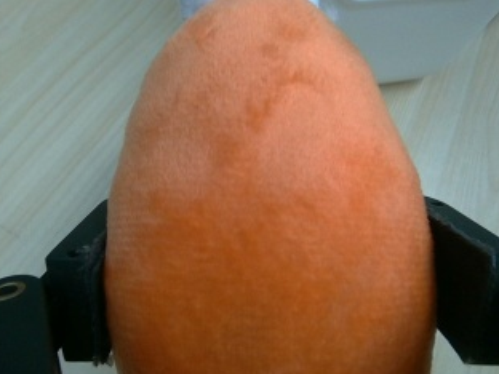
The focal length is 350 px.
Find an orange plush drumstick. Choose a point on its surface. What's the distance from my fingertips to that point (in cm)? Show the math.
Where the fingertips would meet: pixel (268, 213), depth ≈ 11.4 cm
Orange plush drumstick: pixel (269, 270), depth ≈ 6.0 cm
Ahead = object depth - fingertip depth = 6.0 - 11.4 = -5.4 cm
Right of the fingertips ≈ -0.4 cm
Down from the fingertips ≈ 0.6 cm
Total distance = √(ahead² + right² + down²) = √((-5.4)² + (-0.4)² + 0.6²) = 5.4 cm
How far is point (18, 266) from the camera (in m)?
0.19
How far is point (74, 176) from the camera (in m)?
0.21
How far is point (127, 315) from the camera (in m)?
0.06
